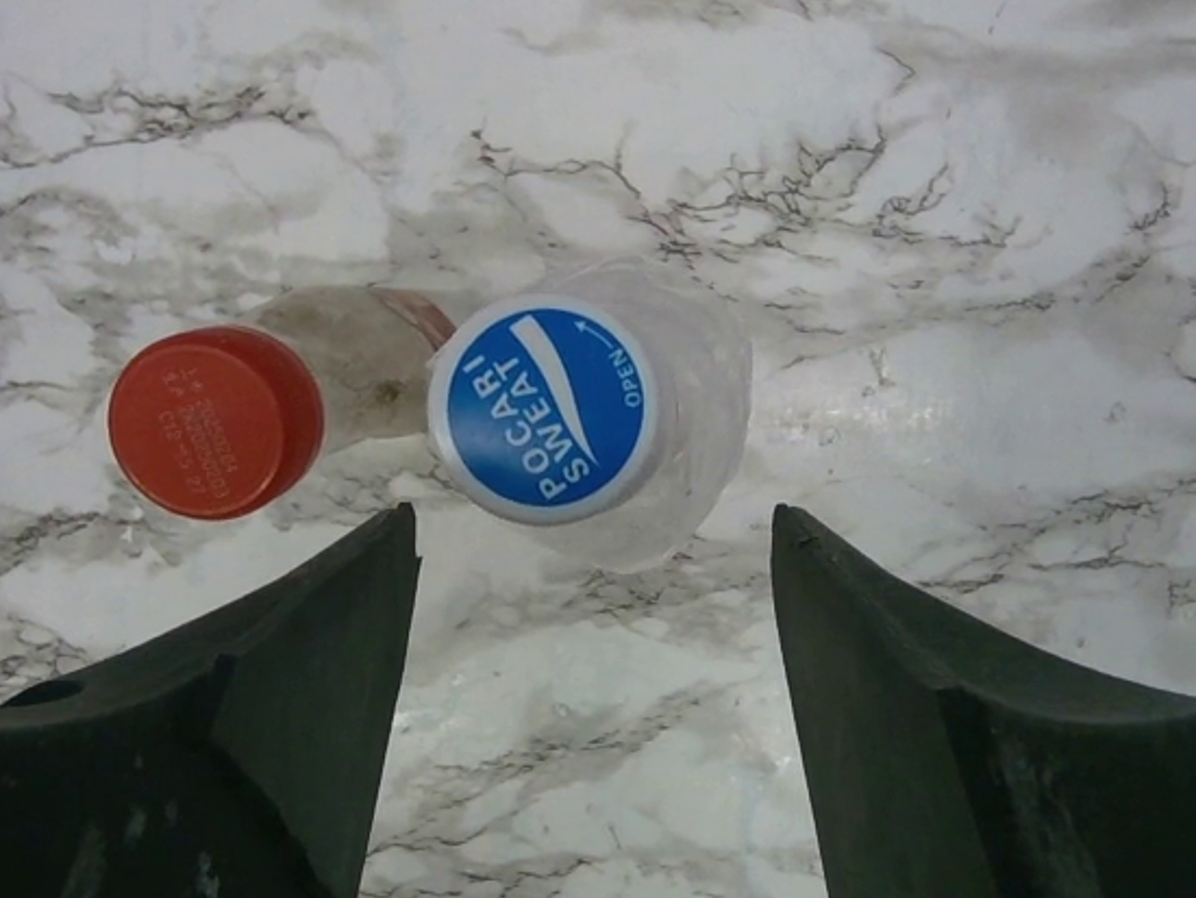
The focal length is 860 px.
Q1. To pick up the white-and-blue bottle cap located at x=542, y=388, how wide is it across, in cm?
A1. 4

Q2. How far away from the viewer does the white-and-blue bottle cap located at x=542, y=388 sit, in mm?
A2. 128

